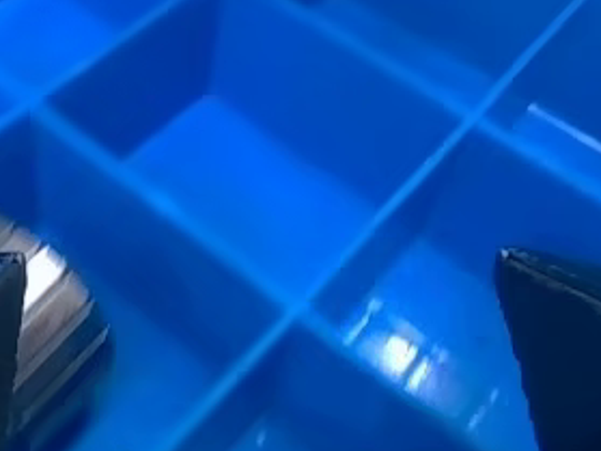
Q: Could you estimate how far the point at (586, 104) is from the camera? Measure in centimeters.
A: 19.8
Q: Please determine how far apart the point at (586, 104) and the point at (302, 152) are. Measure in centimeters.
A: 6.6
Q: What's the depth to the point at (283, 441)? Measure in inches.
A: 5.7
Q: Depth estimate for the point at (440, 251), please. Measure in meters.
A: 0.174
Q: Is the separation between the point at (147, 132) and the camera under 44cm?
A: yes
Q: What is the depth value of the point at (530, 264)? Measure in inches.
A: 4.0
